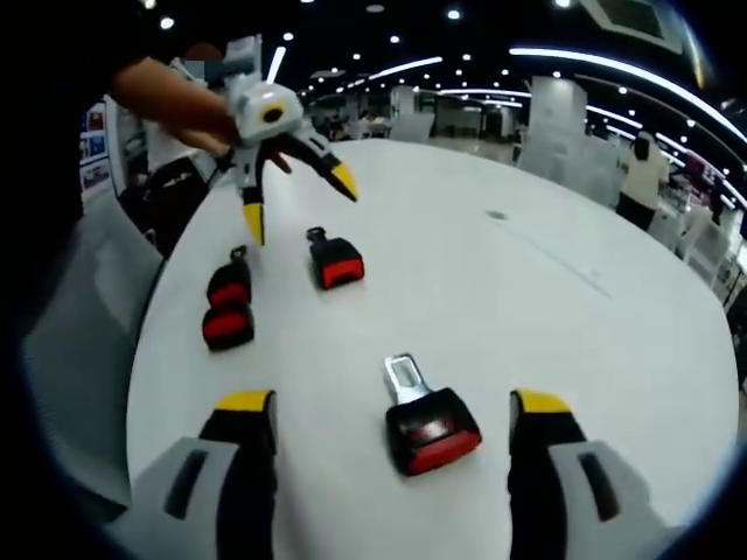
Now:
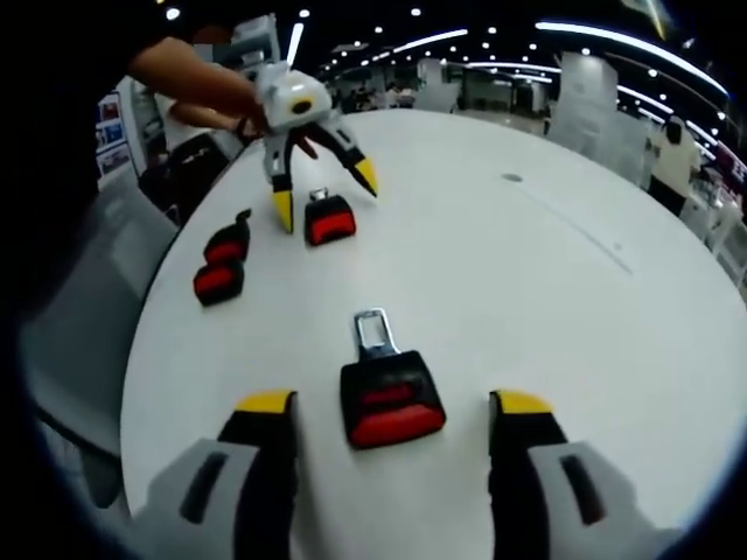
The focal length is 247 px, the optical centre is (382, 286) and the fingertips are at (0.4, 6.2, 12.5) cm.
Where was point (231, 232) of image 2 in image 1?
[231, 272]
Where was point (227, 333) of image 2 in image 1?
[244, 377]
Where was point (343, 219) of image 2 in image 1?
[352, 265]
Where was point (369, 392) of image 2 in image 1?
[414, 427]
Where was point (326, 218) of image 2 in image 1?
[335, 263]
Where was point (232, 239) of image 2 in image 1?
[235, 280]
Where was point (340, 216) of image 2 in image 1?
[349, 262]
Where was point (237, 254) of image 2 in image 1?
[243, 297]
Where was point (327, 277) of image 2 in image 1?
[342, 321]
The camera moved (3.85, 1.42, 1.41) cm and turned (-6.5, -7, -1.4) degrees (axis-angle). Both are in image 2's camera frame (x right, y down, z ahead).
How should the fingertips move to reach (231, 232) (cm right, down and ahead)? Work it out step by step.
Same point in image 1: (231, 272)
Lens distortion: too large to triangulate
Depth by eye ≈ 24.5 cm
Right of the camera ≈ -17.7 cm
Down from the camera ≈ -6.3 cm
From the fingertips = (right, down, depth) − fingertips = (-17.7, -6.3, 24.5) − (0.4, 6.2, 12.5) = (-18.1, -12.5, 12.0) cm
Between the fingers? no
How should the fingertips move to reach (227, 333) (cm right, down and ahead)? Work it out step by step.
Same point in image 1: (244, 377)
Lens distortion: too large to triangulate
Depth by eye ≈ 17.7 cm
Right of the camera ≈ -13.3 cm
Down from the camera ≈ 4.0 cm
From the fingertips = (right, down, depth) − fingertips = (-13.3, 4.0, 17.7) − (0.4, 6.2, 12.5) = (-13.7, -2.2, 5.2) cm
Between the fingers? no
